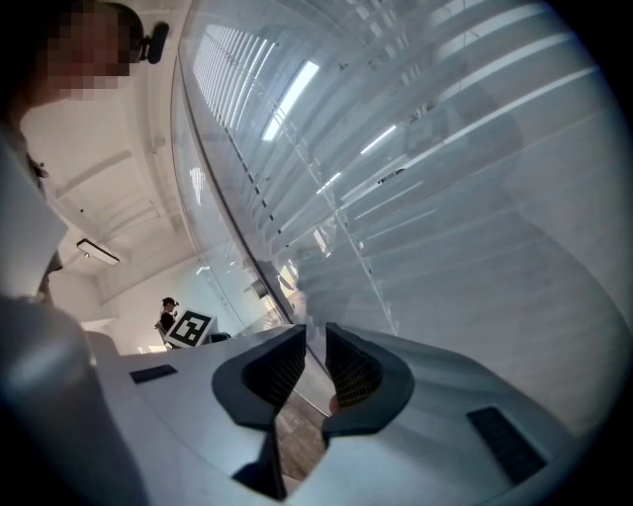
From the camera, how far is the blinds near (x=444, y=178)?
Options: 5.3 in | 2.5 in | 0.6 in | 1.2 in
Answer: 2.5 in
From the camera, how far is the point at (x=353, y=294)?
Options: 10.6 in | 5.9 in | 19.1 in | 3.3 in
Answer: 5.9 in
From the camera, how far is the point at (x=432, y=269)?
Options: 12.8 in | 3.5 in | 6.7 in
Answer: 3.5 in
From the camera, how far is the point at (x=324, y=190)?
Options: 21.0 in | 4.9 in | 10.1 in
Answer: 4.9 in
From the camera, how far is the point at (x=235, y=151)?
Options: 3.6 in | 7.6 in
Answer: 7.6 in
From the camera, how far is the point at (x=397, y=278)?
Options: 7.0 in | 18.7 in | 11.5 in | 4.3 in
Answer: 4.3 in
